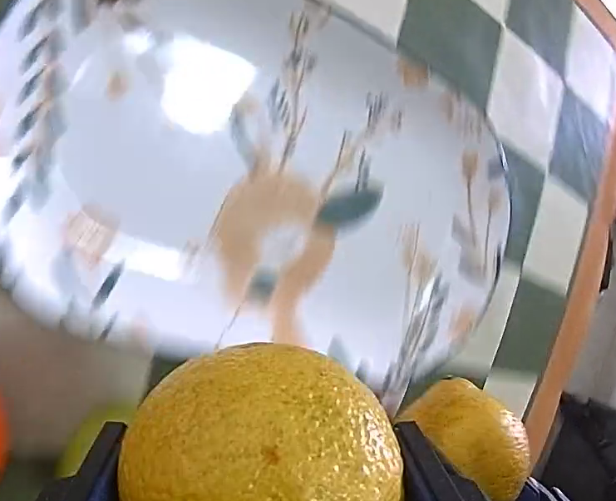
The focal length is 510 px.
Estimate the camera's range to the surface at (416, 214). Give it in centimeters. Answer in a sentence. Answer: Its depth is about 26.2 centimetres.
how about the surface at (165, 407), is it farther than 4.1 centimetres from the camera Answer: yes
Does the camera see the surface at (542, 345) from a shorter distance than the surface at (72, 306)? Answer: no
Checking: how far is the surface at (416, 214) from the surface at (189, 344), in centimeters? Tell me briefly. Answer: approx 13.5 centimetres
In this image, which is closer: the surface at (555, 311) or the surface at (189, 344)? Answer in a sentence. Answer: The surface at (189, 344) is nearer the lens.
